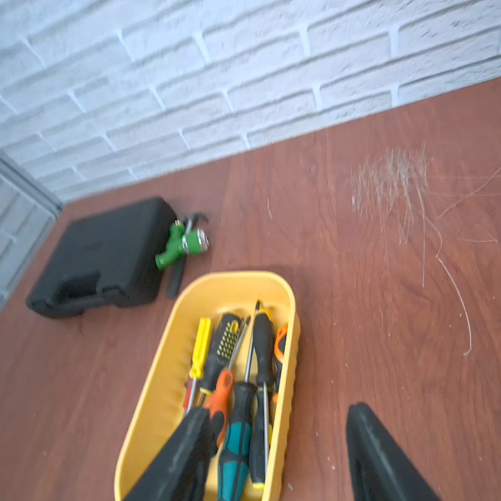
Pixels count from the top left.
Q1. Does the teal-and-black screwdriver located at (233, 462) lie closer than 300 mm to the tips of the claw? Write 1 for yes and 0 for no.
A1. 1

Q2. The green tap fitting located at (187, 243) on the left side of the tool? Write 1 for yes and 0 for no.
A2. 1

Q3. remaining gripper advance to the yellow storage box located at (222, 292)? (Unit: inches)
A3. 10.7 in

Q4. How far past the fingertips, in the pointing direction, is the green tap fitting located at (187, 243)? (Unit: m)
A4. 0.382 m

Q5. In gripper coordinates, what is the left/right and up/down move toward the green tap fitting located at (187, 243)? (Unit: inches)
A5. 6.4 in left, then 4.4 in down

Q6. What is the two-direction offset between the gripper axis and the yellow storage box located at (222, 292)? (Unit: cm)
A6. 8.4 cm left, then 13.0 cm down

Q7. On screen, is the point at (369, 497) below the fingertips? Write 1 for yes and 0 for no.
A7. 1

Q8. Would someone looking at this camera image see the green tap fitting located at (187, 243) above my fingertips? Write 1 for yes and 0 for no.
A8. 1

